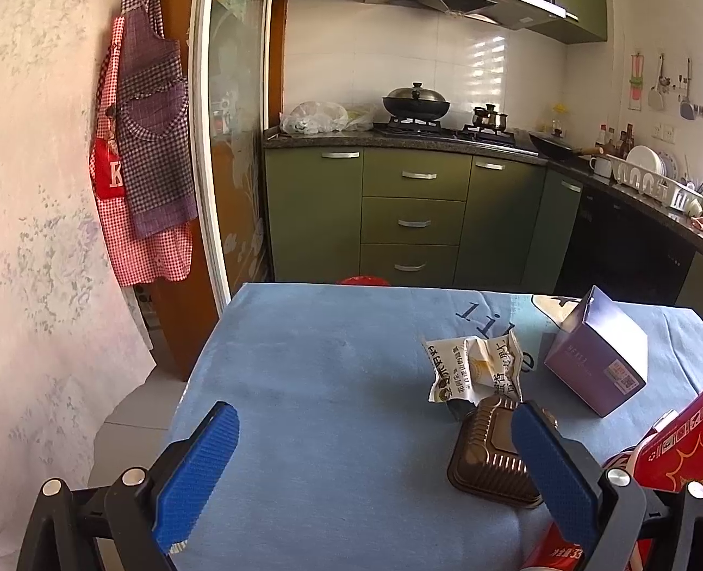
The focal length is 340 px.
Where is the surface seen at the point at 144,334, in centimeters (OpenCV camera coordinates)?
(-68.9, 14.7, 94.9)

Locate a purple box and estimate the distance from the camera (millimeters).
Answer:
[596,359], 200 millimeters

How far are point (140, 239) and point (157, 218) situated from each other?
82 millimetres

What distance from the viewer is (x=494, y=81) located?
1.563 metres

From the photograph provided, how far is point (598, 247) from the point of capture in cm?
102.7

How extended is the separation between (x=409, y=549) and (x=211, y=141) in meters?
0.914

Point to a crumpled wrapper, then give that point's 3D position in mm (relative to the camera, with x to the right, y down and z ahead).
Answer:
(474, 370), at (88, 60, 223)

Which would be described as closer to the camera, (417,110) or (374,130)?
(417,110)

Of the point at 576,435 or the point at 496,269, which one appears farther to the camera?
the point at 496,269

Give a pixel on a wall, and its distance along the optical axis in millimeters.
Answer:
[334,57], 1498 millimeters

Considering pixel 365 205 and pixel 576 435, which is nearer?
pixel 576 435

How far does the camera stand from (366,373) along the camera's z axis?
252mm

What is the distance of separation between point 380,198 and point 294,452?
4.255ft

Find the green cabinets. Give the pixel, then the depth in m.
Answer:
(411, 217), 1.436 m

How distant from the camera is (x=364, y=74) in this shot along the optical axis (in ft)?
5.090

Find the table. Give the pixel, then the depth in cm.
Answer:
(319, 391), 23.7 cm

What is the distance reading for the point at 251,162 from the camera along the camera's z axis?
3.872 feet

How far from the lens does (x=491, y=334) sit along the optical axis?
28.0 centimetres

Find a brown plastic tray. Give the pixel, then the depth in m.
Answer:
(487, 459), 0.159 m

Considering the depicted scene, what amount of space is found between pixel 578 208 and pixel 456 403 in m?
1.323

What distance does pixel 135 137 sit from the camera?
2.118 ft

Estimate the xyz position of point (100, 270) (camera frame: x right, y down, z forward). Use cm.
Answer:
(-64.8, -5.6, 68.2)

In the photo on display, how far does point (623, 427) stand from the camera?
191 millimetres
